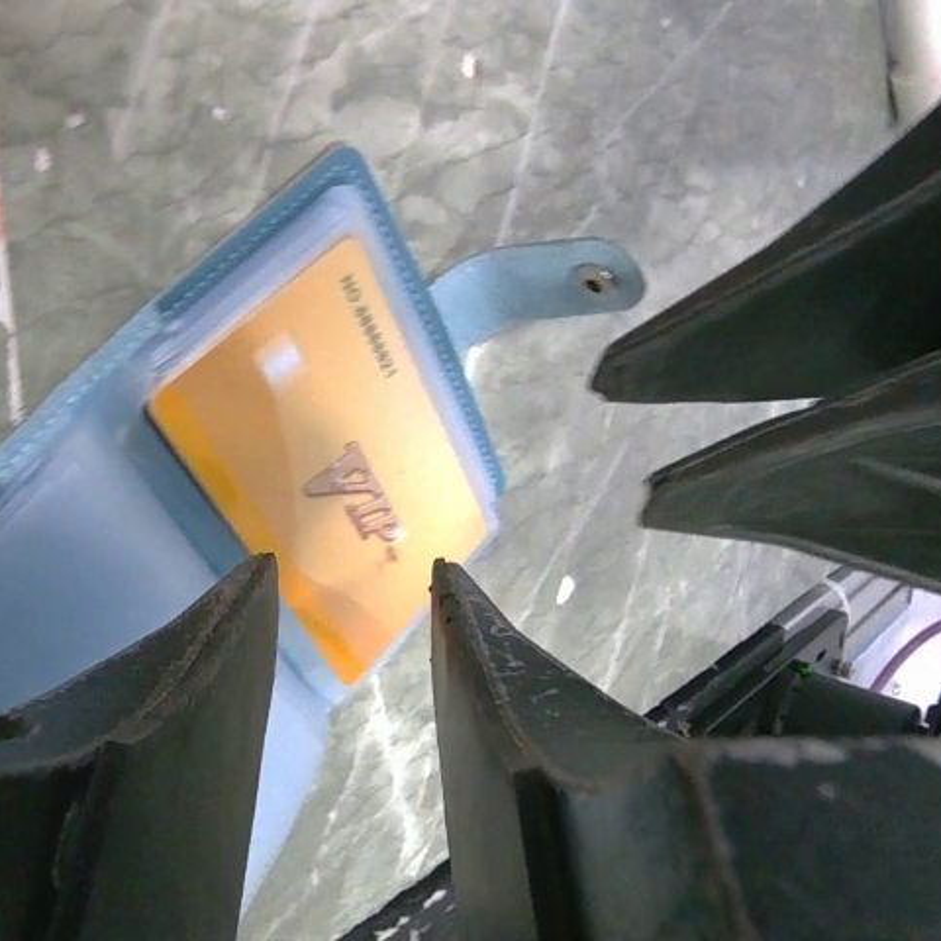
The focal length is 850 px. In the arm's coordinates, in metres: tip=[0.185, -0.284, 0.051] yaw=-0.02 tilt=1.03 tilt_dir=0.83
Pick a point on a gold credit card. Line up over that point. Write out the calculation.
Gold credit card: pixel (295, 416)
Spot straight below the gripper: (259, 546)
Error right in the picture ≈ 0.007 m
Error up in the picture ≈ 0.026 m
Picture right, in the arm's axes = (cos(yaw), sin(yaw)) = (cos(-0.02), sin(-0.02)) = (1.000, -0.020)
Picture up, in the arm's axes = (-sin(yaw), cos(yaw)) = (0.020, 1.000)
Move = error right · picture right + error up · picture up = 0.007 · (1.000, -0.020) + 0.026 · (0.020, 1.000) = (0.008, 0.026) m
Target = tip + move = (0.185, -0.284) + (0.008, 0.026) = (0.193, -0.258) m
Length of the move = √(0.008² + 0.026²) = 0.027 m
Lined up before moving (within 0.02 m)? 0.027 ≥ 0.02, so no
